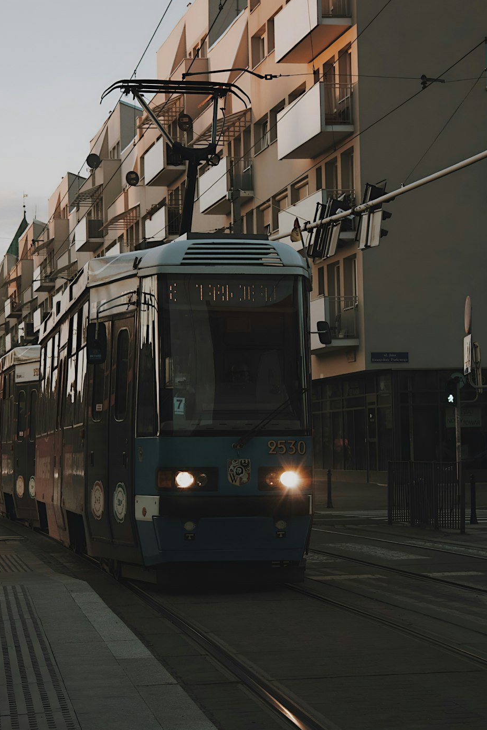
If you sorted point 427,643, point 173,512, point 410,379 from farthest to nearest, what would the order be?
point 410,379
point 173,512
point 427,643

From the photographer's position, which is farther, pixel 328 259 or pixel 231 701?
pixel 328 259

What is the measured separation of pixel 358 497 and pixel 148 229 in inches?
1181

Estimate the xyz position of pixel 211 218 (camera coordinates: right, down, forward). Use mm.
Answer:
(-1372, -6350, 51498)

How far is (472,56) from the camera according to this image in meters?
34.8

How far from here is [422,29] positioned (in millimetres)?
34668

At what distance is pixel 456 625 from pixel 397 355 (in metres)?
25.5

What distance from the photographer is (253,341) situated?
11038 mm

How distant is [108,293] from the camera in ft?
40.2

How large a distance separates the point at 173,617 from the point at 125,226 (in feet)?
193

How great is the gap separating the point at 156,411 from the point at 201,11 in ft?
146

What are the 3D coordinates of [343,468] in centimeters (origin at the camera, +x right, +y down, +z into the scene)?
(322, 331, 3820)

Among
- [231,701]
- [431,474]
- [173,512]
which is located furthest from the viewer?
[431,474]

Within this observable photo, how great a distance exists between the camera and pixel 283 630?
8996mm

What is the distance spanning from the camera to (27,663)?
7267 mm

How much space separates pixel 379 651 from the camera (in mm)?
8040

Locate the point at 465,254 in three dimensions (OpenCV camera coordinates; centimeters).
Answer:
(644, -320, 3461)

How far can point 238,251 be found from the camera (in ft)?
37.3

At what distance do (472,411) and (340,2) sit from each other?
1268 cm

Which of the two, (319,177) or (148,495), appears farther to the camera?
(319,177)

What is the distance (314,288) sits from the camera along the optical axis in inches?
1552

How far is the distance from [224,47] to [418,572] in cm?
3784
